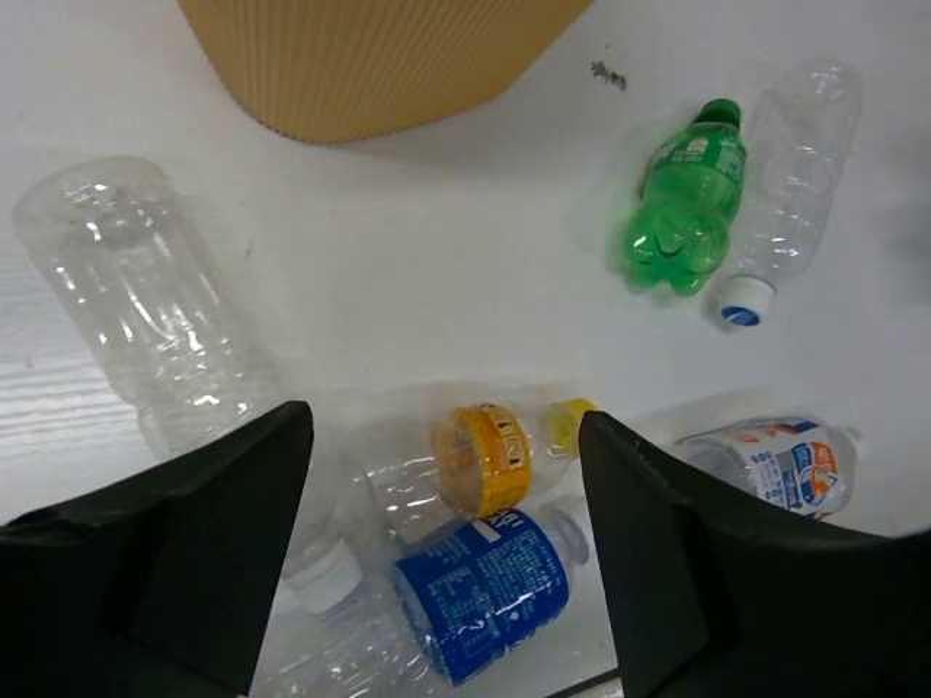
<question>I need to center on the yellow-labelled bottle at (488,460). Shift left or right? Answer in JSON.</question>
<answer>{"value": "right"}</answer>
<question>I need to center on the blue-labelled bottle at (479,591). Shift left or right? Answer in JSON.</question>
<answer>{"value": "right"}</answer>
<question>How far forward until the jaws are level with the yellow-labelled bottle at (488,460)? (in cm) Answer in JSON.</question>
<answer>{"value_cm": 5.1}</answer>
